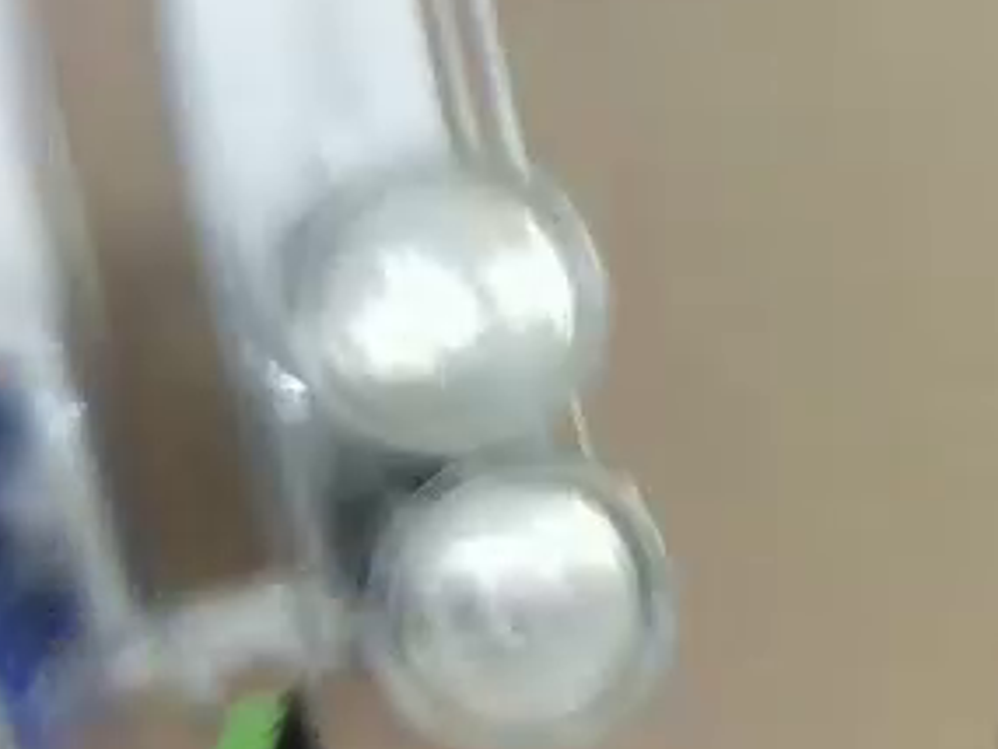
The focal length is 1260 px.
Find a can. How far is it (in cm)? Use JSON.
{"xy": [520, 575], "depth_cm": 22.0}
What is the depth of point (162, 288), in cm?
33.6
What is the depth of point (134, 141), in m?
0.334
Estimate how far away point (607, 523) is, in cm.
22.5
